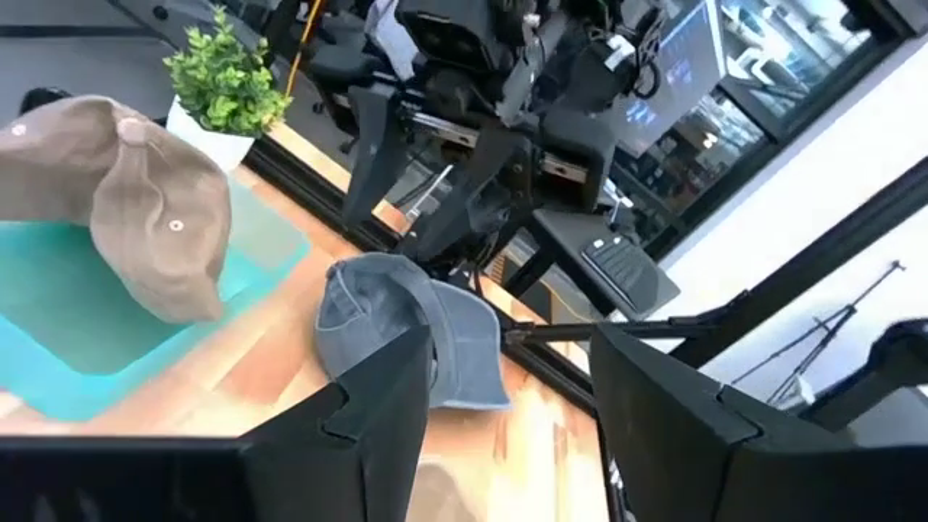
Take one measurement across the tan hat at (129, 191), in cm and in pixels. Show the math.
Actual span ≈ 8.8 cm
Edge pixels: (95, 247), (167, 131)
Apparent span = √((167 − 95)² + (247 − 131)²) = 137 px
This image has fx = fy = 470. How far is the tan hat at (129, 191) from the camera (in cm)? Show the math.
Distance from the camera = focal length × actual span ÷ apparent span = 470 × 8.8 ÷ 137 = 30.2 cm
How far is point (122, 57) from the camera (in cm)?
215.9
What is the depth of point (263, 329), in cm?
47.2
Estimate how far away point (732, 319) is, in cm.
64.9
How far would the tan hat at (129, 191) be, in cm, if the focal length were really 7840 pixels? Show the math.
Distance from the camera = focal length × actual span ÷ apparent span = 7840 × 8.8 ÷ 137 = 503.6 cm
